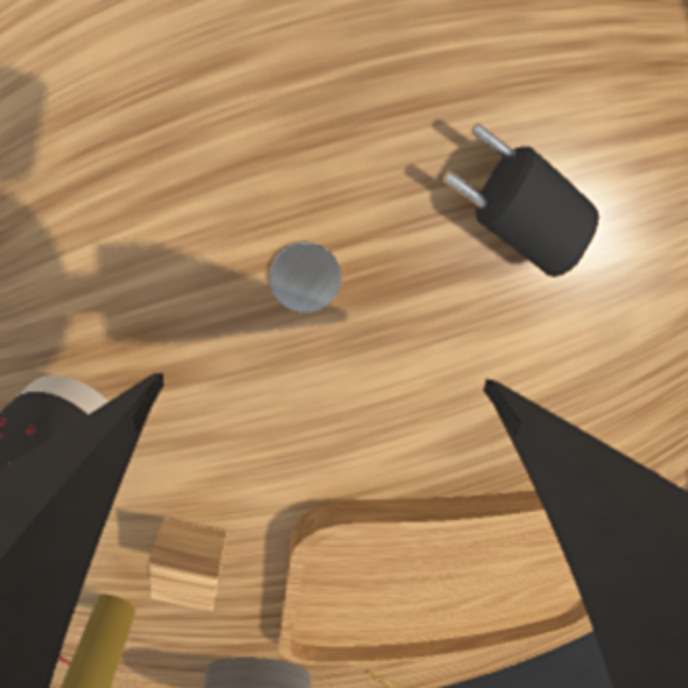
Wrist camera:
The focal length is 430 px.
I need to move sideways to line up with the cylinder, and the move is five inches left.
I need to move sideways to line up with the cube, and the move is two inches left.
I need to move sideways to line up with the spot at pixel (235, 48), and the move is one inch left.
